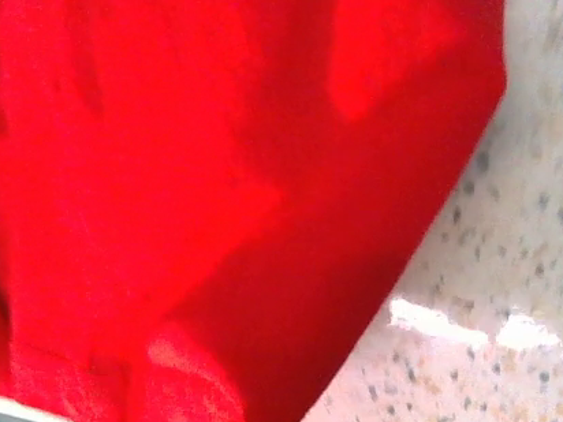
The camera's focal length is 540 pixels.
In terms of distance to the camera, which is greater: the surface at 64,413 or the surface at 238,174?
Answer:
The surface at 64,413
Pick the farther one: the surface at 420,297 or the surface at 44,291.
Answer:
The surface at 44,291
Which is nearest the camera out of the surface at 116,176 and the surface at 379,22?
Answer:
The surface at 379,22
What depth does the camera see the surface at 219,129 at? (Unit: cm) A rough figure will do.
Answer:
13 cm
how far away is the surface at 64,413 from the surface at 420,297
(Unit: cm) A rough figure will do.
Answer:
11 cm
